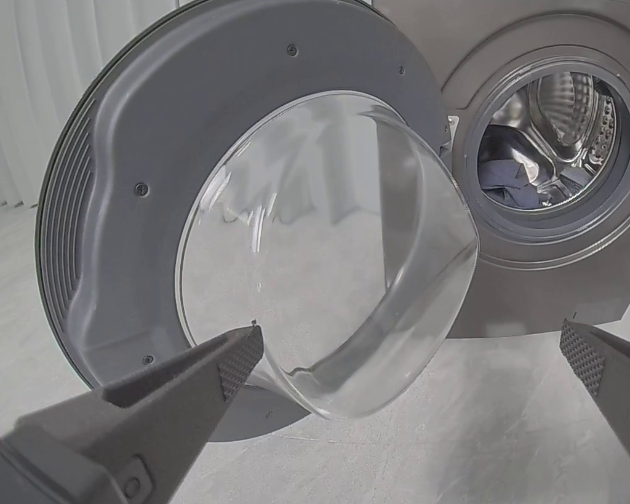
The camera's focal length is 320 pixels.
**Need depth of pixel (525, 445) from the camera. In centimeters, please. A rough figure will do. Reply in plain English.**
Estimated at 49 centimetres.

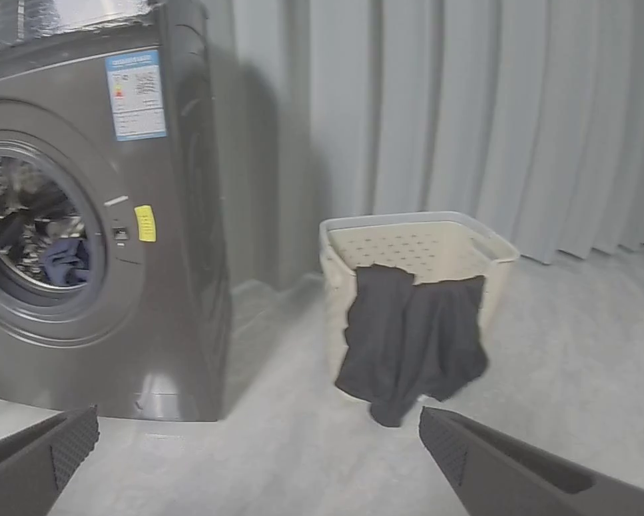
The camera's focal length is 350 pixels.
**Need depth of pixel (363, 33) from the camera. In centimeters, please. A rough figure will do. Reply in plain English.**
Estimated at 81 centimetres.

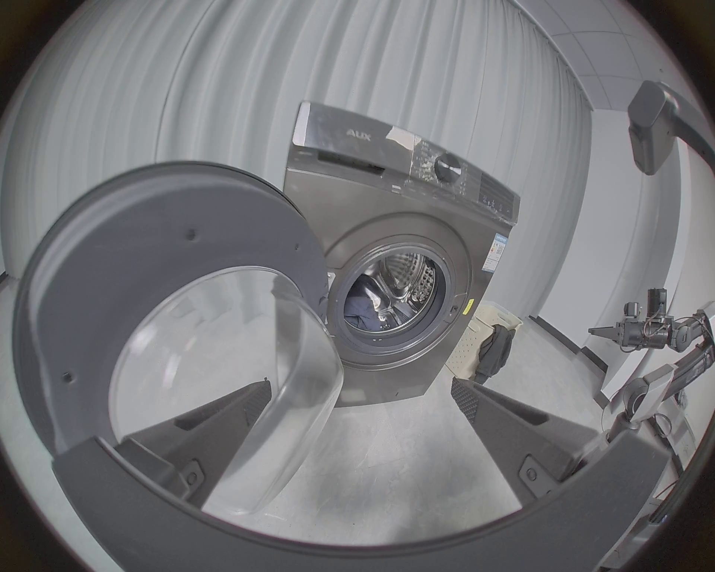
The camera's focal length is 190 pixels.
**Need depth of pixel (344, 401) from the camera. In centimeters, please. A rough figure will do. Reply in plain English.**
Estimated at 62 centimetres.

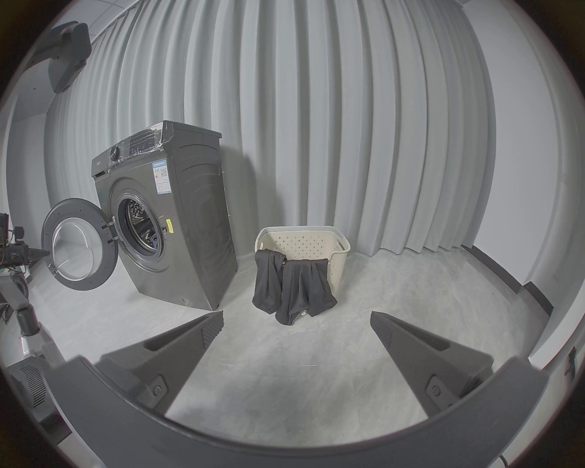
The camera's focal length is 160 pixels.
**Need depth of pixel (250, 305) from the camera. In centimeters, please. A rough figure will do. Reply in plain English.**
Estimated at 76 centimetres.

